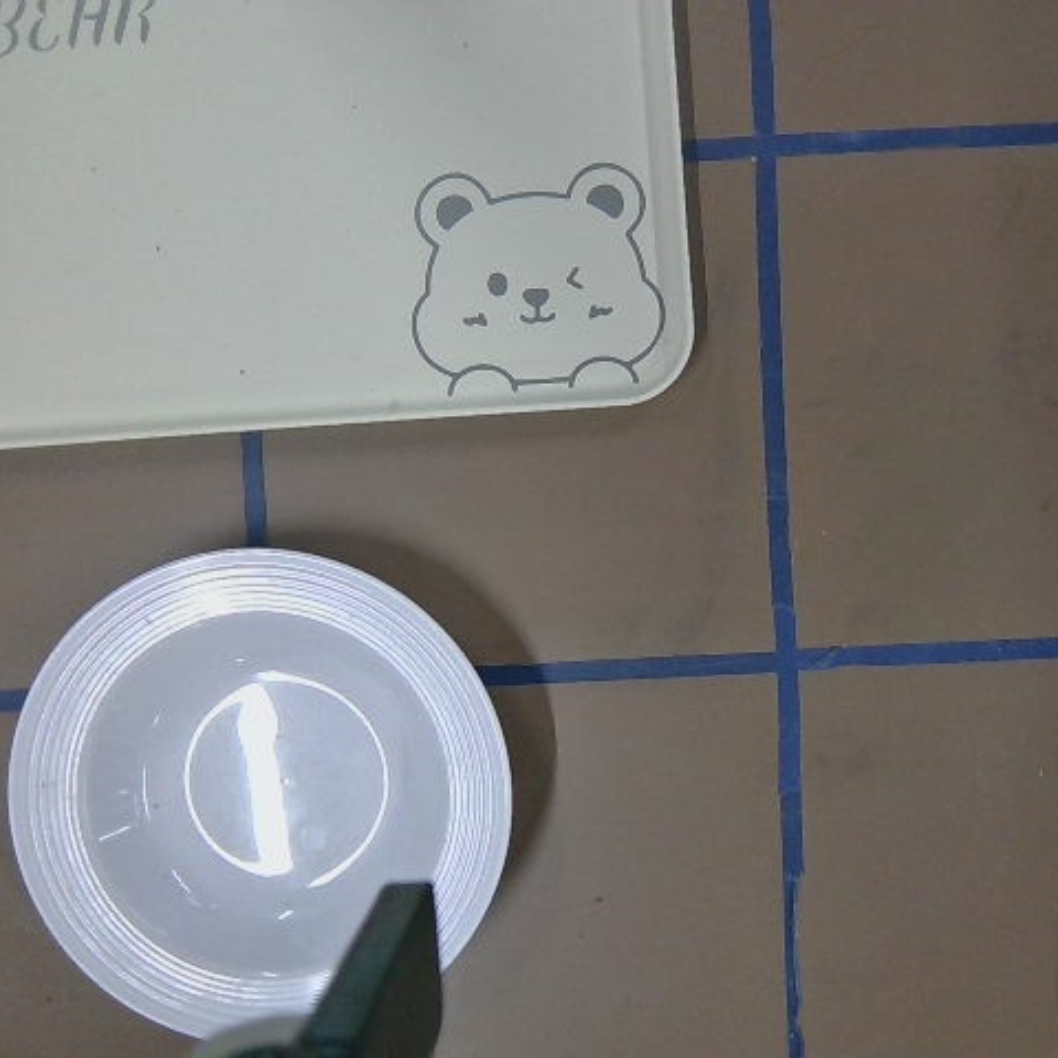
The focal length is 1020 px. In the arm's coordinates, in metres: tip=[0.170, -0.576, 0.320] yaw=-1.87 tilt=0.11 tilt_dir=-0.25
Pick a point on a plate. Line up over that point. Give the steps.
Plate: at (258, 739)
Where the gripper would land: (701, 666)
Offset right in the image ≈ -0.207 m
Offset up in the image ≈ -0.030 m
Image right, in the arm's axes = (cos(yaw), sin(yaw)) = (cos(-1.87), sin(-1.87)) = (-0.295, -0.956)
Image up, in the arm's axes = (-sin(yaw), cos(yaw)) = (0.956, -0.295)
Move = offset right × image right + offset up × image up = -0.207 × (-0.295, -0.956) + (-0.030) × (0.956, -0.295) = (0.032, 0.207) m
New position = tip + move = (0.170, -0.576) + (0.032, 0.207) = (0.202, -0.369) m
Length of the move = √(0.032² + 0.207²) = 0.209 m
Already lined up (within 0.02 m)? 0.209 ≥ 0.02, so no
